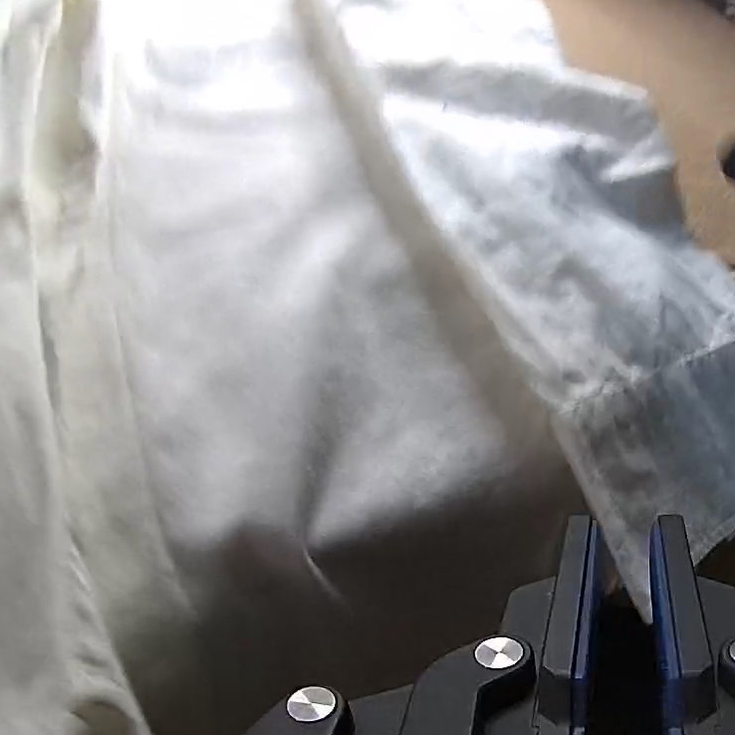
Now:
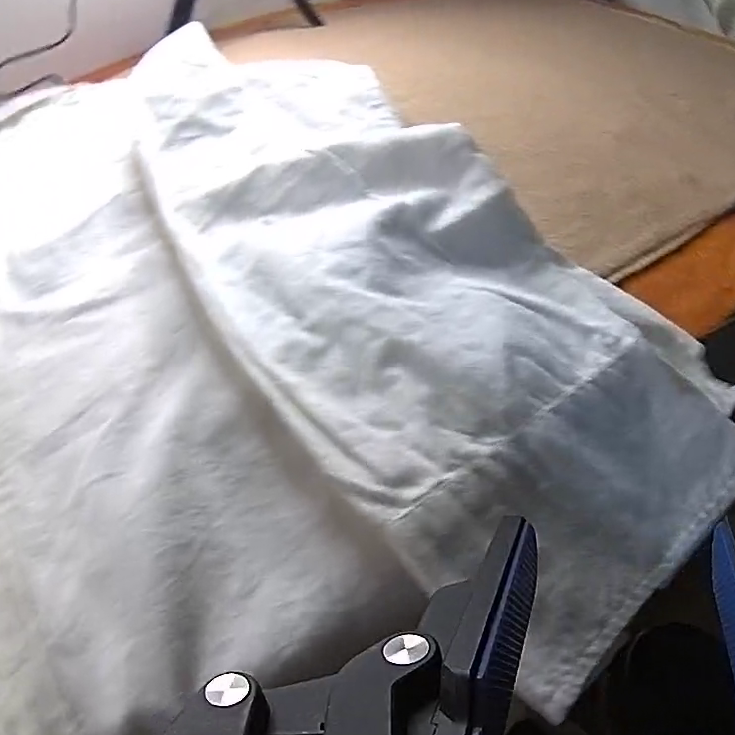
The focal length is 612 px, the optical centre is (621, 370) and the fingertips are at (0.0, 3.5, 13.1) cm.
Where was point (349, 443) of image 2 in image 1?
[527, 329]
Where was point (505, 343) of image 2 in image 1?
[660, 293]
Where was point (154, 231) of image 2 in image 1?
[322, 75]
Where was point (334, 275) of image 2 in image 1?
[519, 181]
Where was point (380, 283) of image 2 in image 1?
[562, 204]
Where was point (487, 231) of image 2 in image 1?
[650, 195]
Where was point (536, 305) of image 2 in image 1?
[682, 271]
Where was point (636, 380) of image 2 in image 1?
out of view
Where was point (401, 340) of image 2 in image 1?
[578, 259]
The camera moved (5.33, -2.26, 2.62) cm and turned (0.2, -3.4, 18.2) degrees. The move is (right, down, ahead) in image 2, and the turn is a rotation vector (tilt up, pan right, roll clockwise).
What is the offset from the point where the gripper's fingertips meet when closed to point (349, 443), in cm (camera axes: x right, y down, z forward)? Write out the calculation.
Same point in image 1: (527, 329)
Lens distortion: too large to triangulate
Estimated depth ≈ 15.6 cm
Right of the camera ≈ -7.5 cm
Down from the camera ≈ 2.0 cm
Offset = (right, down, depth) − fingertips = (-7.5, 2.0, 15.6) − (0.0, 3.5, 13.1) = (-7.5, -1.5, 2.5) cm
Between the fingers? no
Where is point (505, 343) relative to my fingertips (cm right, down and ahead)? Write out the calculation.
Same point in image 1: (660, 293)
Lens distortion: small
Corrected for the turn = (660, 293) rotated by (-0.2, 3.4, -18.2) degrees = (670, 281)
Shift in x = 670 − 505 = 165 px
Pixels from centre = 670 − 621 = 49 px
Depth = (focal length × move right − pixels from centre × move ahead) ÷ shift = (612 × 5.33 − 49 × 2.62) ÷ 165 = (3261.96 − 128.38) ÷ 165 = 3133.58 ÷ 165 = 19.0 cm
Right of the camera = (x − centre x) × depth ÷ focal length = (505 − 621) × 19.0 ÷ 612 = -3.6 cm
Down from the camera = (y − centre y) × depth ÷ focal length = (343 − 370) × 19.0 ÷ 612 = -0.8 cm
Offset = (right, down, depth) − fingertips = (-3.6, -0.8, 19.0) − (0.0, 3.5, 13.1) = (-3.6, -4.3, 5.9) cm
Between the fingers? no
